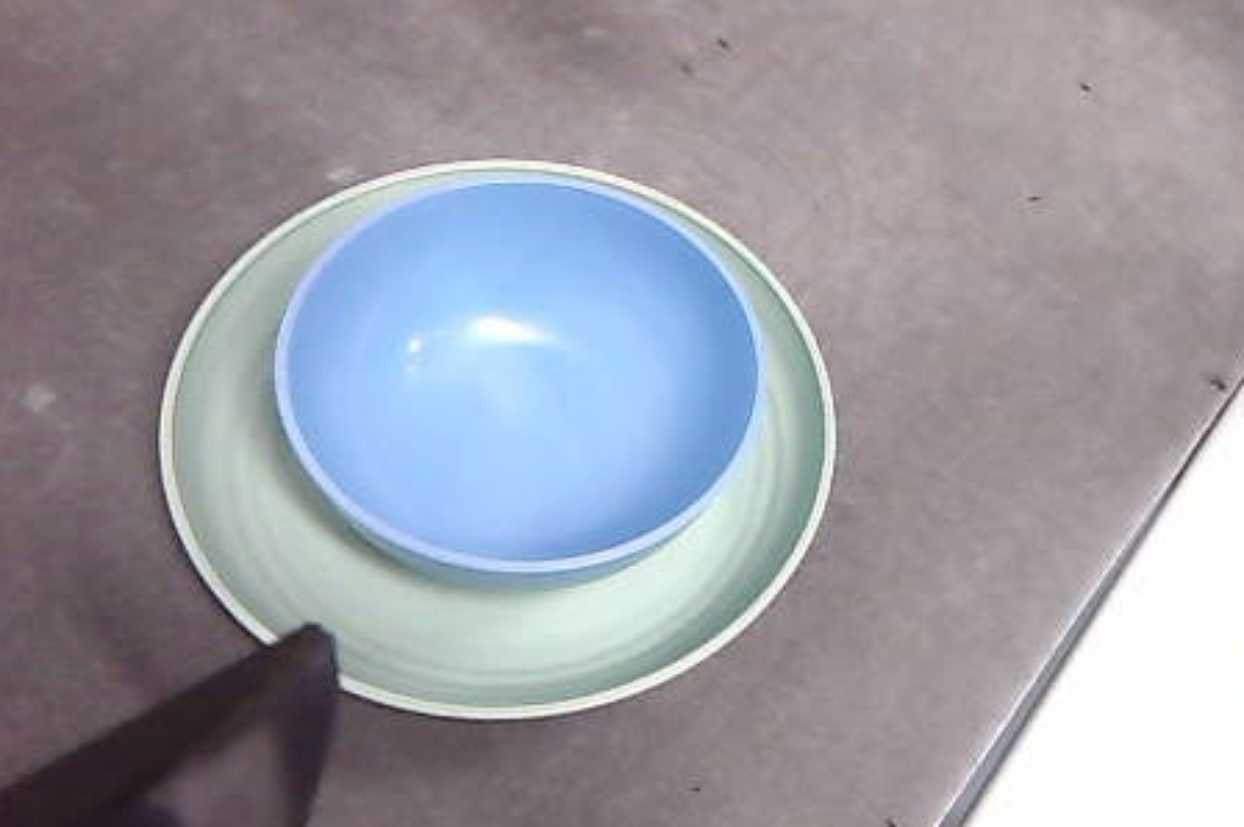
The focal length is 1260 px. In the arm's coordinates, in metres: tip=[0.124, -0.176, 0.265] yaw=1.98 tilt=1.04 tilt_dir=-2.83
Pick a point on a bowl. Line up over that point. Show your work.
Bowl: pixel (517, 381)
Spot straight below the gripper: below the image
Error right in the image ≈ -0.061 m
Error up in the image ≈ 0.199 m
Image right, in the arm's axes = (cos(yaw), sin(yaw)) = (cos(1.98), sin(1.98)) = (-0.398, 0.917)
Image up, in the arm's axes = (-sin(yaw), cos(yaw)) = (-0.917, -0.398)
Move = error right × image right + error up × image up = -0.061 × (-0.398, 0.917) + 0.199 × (-0.917, -0.398) = (-0.158, -0.135) m
Goal = tip + move = (0.124, -0.176) + (-0.158, -0.135) = (-0.034, -0.311) m
Length of the move = √((-0.158)² + (-0.135)²) = 0.208 m
Lined up before moving (within 0.02 m)? 0.208 ≥ 0.02, so no
